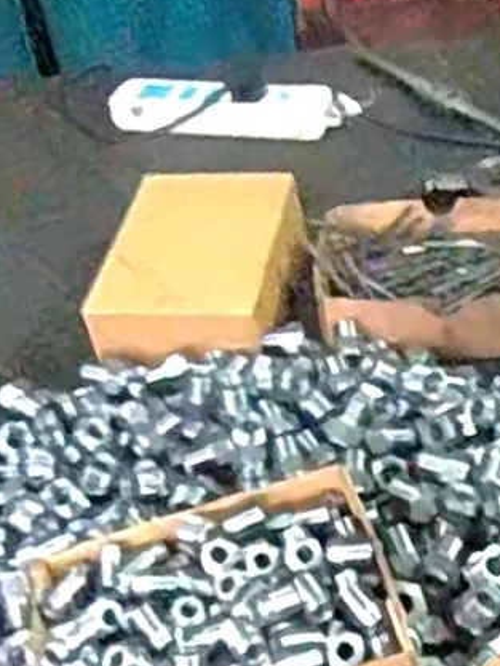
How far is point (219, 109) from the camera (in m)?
1.006
